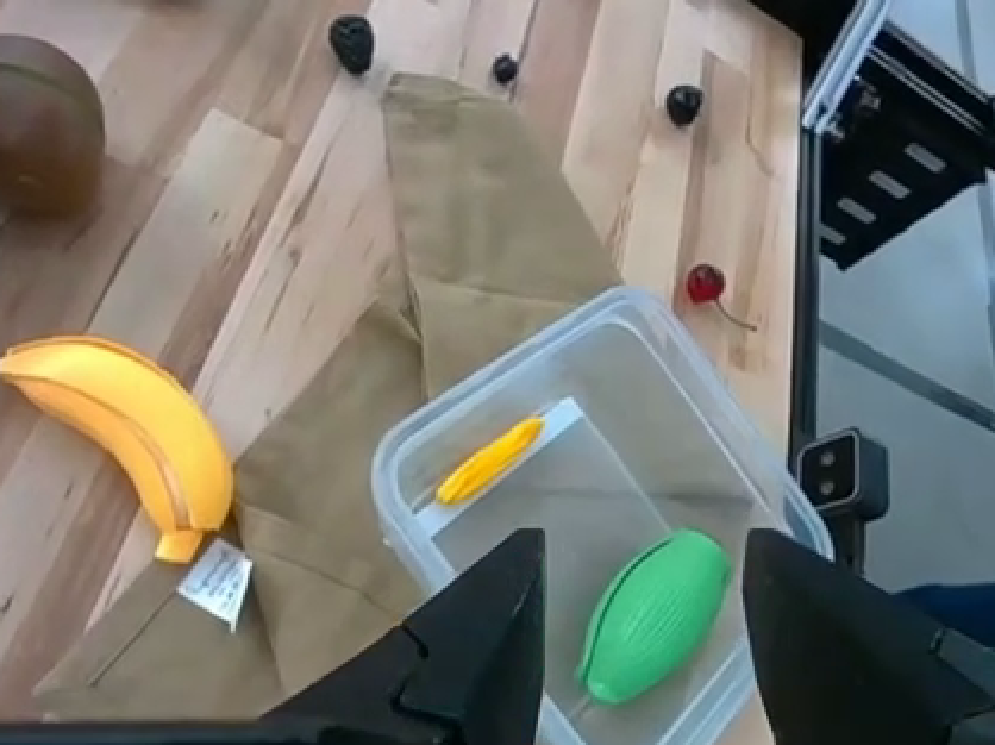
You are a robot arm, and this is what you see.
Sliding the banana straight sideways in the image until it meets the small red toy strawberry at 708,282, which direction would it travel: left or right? right
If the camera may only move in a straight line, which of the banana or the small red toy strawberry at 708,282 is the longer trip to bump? the small red toy strawberry
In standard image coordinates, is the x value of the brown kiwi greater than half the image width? no
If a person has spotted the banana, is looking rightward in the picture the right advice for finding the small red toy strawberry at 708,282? yes
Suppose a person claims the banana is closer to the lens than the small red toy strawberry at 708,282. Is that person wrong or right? right
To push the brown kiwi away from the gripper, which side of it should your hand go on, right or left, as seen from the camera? right
